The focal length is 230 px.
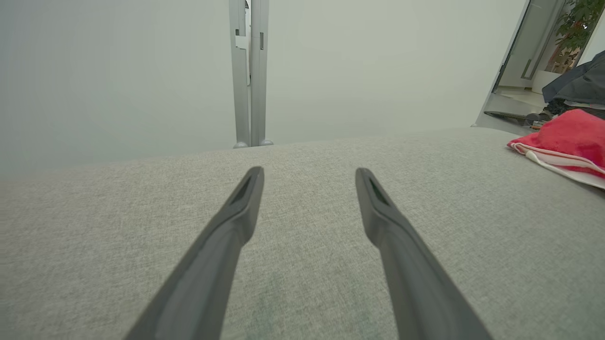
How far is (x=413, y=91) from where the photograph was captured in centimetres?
76.7

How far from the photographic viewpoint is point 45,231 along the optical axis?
0.498 ft

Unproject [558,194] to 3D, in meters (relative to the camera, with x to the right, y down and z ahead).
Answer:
(0.299, 0.037, 0.254)

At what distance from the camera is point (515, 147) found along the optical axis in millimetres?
369

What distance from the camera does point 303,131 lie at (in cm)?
67.6

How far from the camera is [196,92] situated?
0.518 metres

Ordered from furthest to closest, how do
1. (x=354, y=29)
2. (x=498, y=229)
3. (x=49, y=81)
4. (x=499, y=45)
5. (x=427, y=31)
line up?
1. (x=499, y=45)
2. (x=427, y=31)
3. (x=354, y=29)
4. (x=49, y=81)
5. (x=498, y=229)

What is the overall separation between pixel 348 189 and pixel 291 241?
0.279 ft

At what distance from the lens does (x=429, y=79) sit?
770mm

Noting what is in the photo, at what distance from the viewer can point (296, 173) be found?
0.805ft

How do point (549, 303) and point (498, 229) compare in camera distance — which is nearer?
point (549, 303)

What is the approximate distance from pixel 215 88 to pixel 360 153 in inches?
15.31

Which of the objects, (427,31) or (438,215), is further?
(427,31)

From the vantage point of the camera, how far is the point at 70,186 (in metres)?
0.202

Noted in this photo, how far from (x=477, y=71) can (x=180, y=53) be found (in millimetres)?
985

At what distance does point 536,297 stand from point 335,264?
0.130 metres

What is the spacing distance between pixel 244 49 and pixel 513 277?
564 mm

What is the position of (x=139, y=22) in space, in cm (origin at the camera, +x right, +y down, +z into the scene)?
(-30.5, -26.5, 42.2)

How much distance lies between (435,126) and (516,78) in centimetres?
385.2

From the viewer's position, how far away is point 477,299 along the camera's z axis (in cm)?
13.4

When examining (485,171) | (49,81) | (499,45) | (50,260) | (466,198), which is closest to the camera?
(50,260)

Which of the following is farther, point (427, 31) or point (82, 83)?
point (427, 31)

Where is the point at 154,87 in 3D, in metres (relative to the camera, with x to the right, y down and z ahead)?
(-0.310, -0.159, 0.483)
